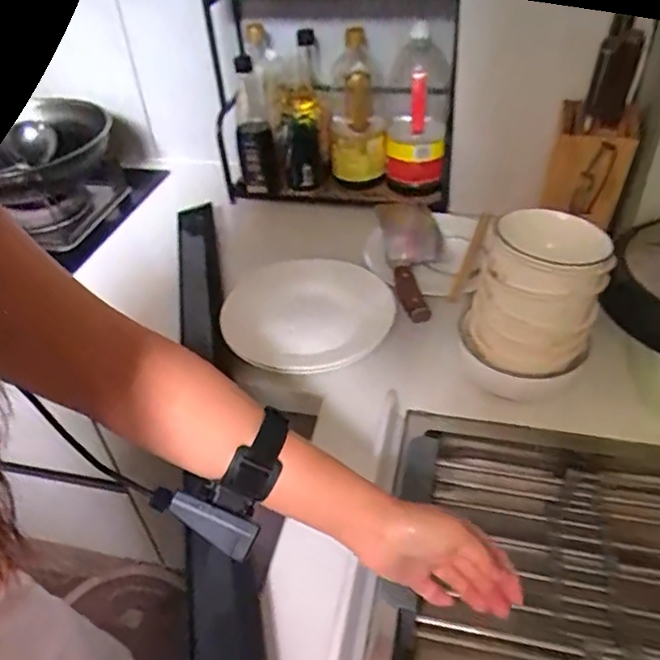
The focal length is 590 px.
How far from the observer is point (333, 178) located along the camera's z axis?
109.9 centimetres

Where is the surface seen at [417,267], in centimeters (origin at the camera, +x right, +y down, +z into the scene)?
(13.0, -9.3, 87.2)

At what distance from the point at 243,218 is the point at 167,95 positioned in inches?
11.00

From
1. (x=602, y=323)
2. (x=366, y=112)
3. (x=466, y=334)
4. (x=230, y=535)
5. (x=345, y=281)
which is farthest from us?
(x=366, y=112)

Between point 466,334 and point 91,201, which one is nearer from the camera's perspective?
point 466,334

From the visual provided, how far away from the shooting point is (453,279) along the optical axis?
82.2cm

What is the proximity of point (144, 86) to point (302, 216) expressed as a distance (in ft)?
1.396

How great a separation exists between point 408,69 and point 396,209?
0.741ft

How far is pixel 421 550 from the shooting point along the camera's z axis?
43.2 cm

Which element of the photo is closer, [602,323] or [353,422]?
[602,323]

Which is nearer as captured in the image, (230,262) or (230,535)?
(230,535)

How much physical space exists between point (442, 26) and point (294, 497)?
2.833 ft

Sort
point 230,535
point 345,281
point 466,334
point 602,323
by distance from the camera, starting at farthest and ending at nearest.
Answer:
point 345,281 → point 466,334 → point 602,323 → point 230,535

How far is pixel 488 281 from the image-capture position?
0.608 metres

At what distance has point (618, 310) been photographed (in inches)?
22.48

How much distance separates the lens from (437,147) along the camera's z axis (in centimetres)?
100.2

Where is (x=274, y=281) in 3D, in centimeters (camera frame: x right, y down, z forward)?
(-9.3, -8.2, 98.1)

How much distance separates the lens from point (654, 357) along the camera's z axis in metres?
0.590

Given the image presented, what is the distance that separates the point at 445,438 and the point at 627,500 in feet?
0.665

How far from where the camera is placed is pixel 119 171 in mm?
1084

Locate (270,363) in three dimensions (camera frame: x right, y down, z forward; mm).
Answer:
(-71, 40, 705)

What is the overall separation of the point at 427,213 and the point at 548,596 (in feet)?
1.893

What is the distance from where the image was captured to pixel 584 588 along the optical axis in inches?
23.40
